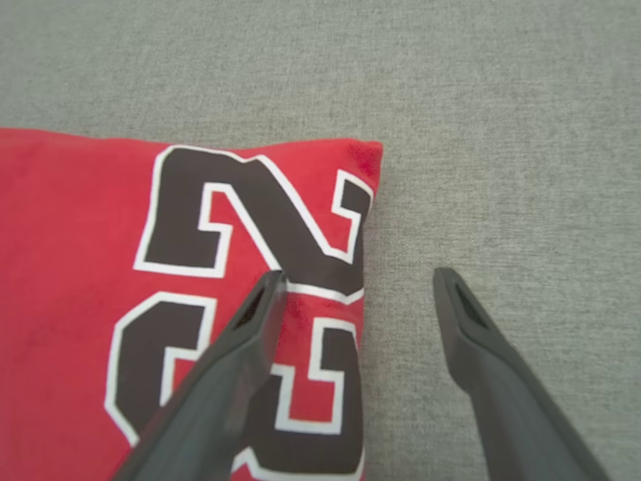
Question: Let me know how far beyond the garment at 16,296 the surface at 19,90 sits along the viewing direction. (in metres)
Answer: 0.100 meters

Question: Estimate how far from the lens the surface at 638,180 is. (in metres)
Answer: 0.128 meters

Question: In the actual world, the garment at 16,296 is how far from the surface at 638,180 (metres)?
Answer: 0.218 meters

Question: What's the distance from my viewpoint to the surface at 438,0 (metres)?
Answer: 0.184 meters

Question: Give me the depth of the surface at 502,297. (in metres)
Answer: 0.123 meters

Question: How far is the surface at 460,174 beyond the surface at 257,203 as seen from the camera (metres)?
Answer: 0.032 meters

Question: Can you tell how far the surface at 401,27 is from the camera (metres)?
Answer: 0.180 meters

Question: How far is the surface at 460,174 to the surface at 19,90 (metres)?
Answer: 0.249 meters

